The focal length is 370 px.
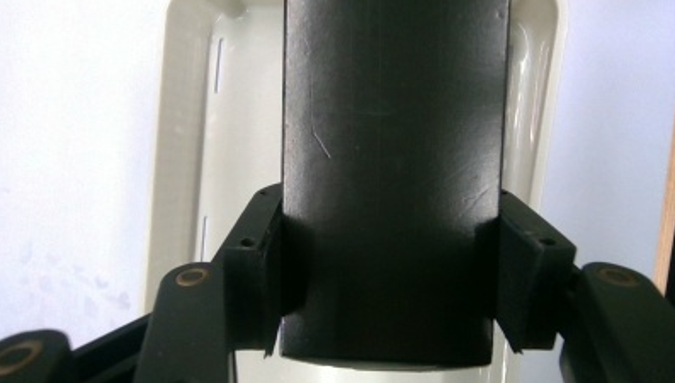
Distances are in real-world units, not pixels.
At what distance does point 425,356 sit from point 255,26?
215mm

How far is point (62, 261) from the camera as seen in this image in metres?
0.28

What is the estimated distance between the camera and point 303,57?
0.09 metres

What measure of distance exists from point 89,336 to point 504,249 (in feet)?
1.01

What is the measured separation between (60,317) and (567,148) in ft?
1.19

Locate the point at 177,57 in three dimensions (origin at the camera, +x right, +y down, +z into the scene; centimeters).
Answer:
(-9.4, -7.9, 21.6)

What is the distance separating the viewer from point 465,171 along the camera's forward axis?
0.271 ft

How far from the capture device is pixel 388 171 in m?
0.08

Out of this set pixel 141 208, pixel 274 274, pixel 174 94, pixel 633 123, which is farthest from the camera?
pixel 141 208

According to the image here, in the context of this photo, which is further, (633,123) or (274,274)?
(633,123)

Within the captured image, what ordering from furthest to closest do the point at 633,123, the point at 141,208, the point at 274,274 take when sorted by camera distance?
the point at 141,208 > the point at 633,123 > the point at 274,274

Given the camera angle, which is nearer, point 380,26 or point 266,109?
point 380,26

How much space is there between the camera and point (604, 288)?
6.2cm

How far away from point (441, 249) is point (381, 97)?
36mm

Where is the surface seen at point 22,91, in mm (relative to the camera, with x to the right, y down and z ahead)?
(-237, -76, 278)

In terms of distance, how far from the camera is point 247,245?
0.07 metres

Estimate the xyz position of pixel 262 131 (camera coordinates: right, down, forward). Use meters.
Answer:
(-0.047, -0.037, 0.232)

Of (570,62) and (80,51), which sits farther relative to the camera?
(80,51)

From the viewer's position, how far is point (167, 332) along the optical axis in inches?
2.16

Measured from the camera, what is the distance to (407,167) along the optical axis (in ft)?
0.27

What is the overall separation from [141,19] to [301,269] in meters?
0.25

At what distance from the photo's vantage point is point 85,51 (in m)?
0.26
